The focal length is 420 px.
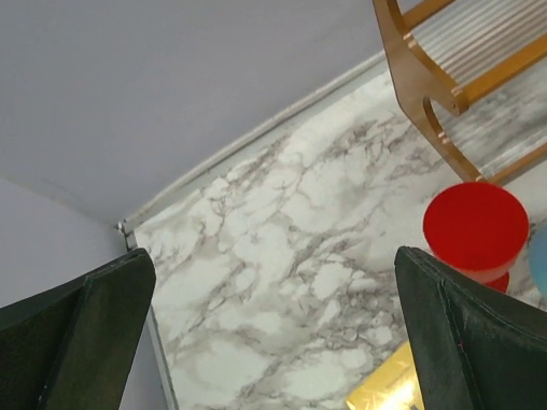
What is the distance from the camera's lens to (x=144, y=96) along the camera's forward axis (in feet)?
1.92

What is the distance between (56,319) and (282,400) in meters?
0.49

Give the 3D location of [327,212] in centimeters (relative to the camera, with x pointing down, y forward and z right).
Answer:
(1.1, 59.6, 7.7)

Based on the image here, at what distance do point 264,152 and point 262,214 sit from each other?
4.32 inches

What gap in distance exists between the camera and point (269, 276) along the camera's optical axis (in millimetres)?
595

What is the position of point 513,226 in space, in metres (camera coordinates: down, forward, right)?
(0.018, 0.337, 0.198)

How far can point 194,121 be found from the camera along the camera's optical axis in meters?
0.65

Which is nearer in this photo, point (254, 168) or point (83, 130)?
point (83, 130)

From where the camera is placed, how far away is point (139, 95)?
1.910ft

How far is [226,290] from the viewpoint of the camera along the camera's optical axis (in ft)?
2.02

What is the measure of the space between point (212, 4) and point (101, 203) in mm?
382

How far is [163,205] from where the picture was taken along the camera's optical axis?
73.3 cm

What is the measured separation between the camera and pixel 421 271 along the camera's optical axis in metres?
0.12

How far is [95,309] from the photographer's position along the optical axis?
0.11 meters

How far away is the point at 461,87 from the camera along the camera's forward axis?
39.6cm

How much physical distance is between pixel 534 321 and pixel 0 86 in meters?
0.58

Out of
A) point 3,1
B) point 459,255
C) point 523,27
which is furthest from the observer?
point 523,27

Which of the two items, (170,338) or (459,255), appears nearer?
(459,255)

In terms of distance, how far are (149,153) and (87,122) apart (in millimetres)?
110

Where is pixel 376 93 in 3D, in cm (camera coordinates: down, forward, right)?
(-17.2, 64.2, 15.9)

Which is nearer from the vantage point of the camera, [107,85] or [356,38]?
[107,85]

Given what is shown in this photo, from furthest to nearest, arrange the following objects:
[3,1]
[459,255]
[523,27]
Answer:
[523,27] > [3,1] > [459,255]

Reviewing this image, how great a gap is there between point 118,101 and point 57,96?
0.242ft
